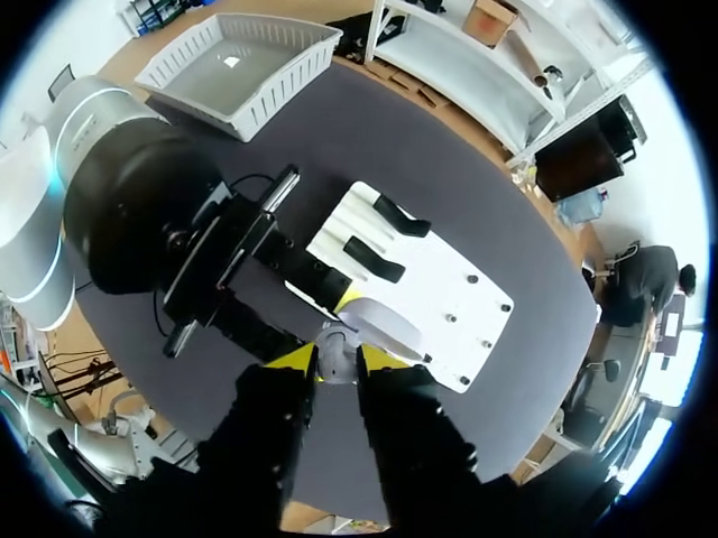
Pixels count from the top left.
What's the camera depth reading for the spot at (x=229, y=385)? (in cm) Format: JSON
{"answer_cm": 25.3}
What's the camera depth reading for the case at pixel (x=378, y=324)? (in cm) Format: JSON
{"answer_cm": 9.9}
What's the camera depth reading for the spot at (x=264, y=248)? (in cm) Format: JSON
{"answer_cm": 11.9}
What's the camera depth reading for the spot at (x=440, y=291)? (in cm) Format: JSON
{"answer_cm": 28.3}
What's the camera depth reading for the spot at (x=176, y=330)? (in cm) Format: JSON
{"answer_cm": 10.5}
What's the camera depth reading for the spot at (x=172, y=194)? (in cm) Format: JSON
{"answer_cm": 6.5}
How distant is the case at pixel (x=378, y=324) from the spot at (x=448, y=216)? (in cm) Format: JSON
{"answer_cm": 25.1}
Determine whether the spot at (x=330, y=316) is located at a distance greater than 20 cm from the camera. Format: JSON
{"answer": true}
